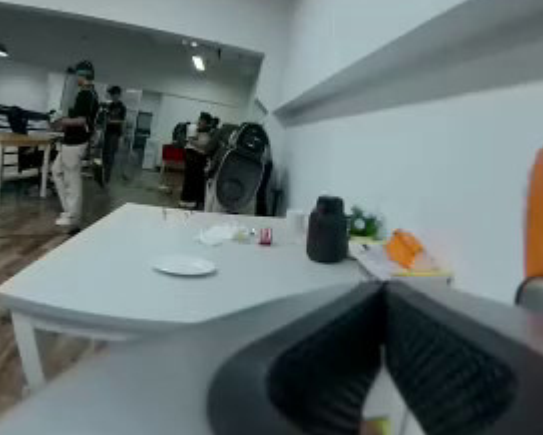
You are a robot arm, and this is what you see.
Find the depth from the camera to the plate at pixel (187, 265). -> ~0.90m
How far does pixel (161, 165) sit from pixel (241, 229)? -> ~4.63m
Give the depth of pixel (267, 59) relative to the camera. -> ~2.99m
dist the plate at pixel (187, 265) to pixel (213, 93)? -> ~4.79m
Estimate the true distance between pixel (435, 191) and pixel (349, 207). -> ~0.59m
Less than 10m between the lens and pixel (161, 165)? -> yes
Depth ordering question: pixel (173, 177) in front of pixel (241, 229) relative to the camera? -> no
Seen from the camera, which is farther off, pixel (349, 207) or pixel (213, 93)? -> pixel (213, 93)
